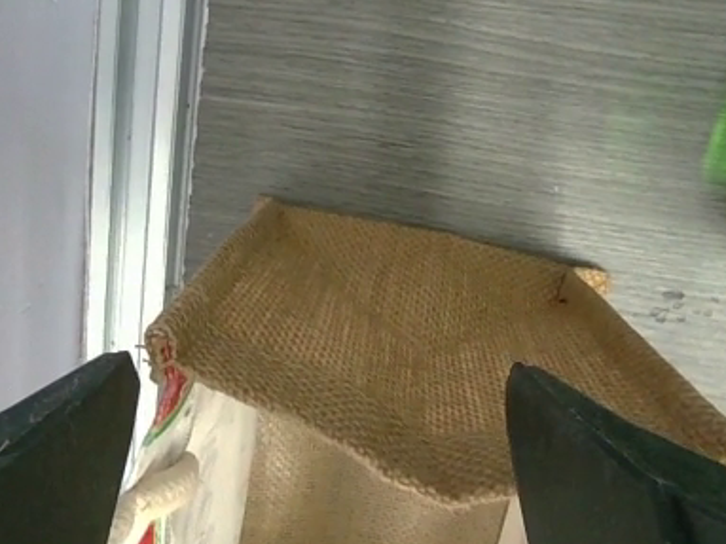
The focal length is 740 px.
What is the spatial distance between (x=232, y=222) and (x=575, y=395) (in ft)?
0.67

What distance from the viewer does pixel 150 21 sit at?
0.29m

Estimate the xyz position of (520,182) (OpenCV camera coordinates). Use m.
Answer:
(0.060, -0.034, 0.289)

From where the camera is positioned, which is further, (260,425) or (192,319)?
(260,425)

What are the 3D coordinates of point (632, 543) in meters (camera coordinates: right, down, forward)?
(0.032, 0.033, 0.090)

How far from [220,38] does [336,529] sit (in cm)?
21.3

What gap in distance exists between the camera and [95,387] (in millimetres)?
122

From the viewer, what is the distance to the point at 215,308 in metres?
0.18

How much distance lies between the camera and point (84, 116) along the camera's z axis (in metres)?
0.31

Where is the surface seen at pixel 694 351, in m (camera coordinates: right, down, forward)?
(0.131, 0.032, 0.298)

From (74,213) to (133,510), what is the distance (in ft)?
0.61

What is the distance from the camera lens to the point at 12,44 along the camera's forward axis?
26.1 centimetres

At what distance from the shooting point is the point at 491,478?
6.10 inches

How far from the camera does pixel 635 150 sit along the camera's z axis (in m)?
0.28

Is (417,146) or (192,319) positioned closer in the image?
(192,319)

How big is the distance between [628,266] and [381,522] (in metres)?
0.15

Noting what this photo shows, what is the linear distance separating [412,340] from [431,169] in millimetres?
85

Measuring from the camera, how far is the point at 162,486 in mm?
171

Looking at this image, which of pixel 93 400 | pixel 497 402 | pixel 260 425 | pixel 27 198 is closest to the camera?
pixel 93 400

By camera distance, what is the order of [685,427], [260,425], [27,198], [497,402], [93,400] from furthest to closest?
1. [260,425]
2. [27,198]
3. [497,402]
4. [685,427]
5. [93,400]

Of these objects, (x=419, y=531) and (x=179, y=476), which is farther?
(x=419, y=531)

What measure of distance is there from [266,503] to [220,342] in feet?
0.58

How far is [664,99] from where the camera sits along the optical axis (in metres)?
0.28
